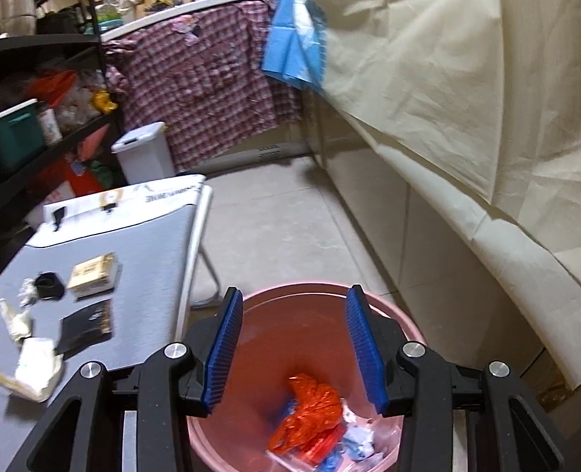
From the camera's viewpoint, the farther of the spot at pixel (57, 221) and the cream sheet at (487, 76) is the spot at pixel (57, 221).
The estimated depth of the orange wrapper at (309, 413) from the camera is 14.9 inches.
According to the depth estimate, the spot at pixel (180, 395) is 2.5 inches from the camera.
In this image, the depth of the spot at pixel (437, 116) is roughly 8.0 inches.
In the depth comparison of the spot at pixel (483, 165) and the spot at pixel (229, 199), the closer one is the spot at pixel (483, 165).
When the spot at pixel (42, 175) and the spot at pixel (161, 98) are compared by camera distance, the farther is the spot at pixel (161, 98).
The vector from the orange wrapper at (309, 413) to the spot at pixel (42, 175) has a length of 39.2 inches.
